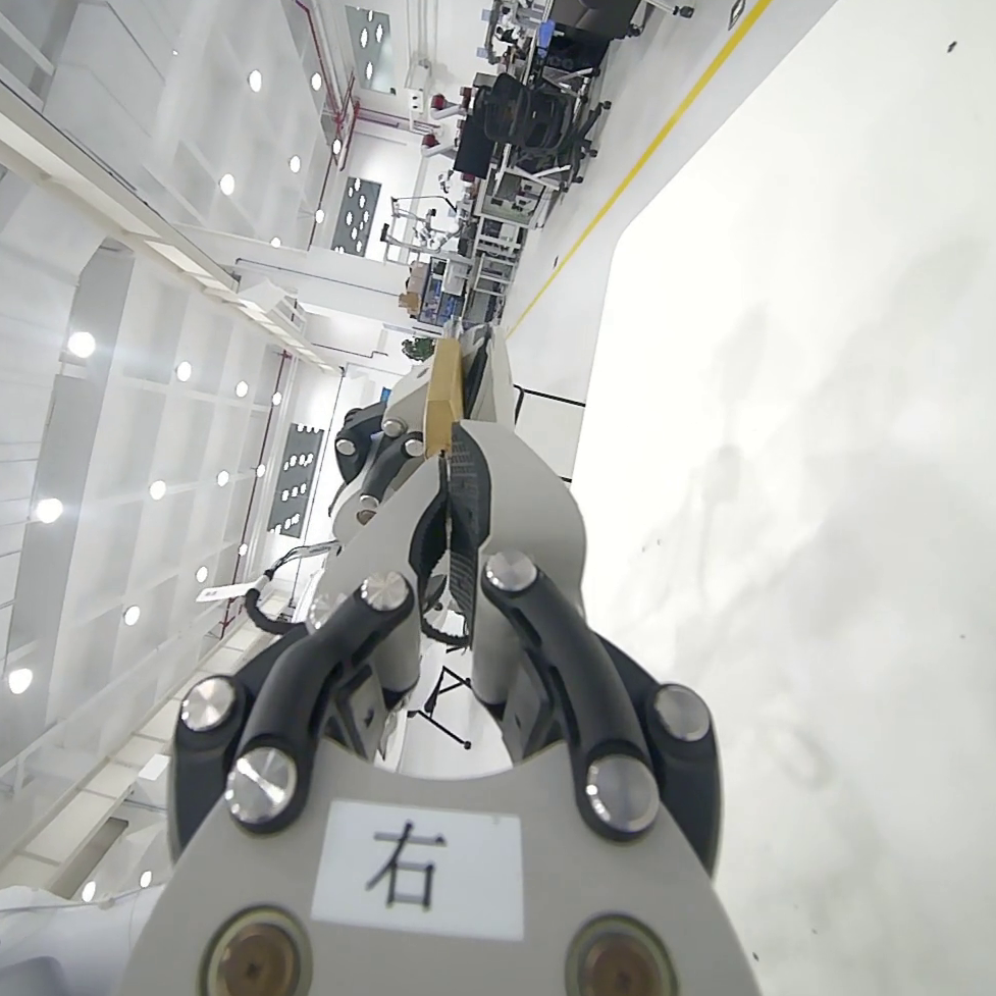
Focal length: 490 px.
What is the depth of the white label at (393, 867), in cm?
6.5
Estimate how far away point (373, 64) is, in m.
6.66
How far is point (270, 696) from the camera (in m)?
0.08
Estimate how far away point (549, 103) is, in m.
4.70
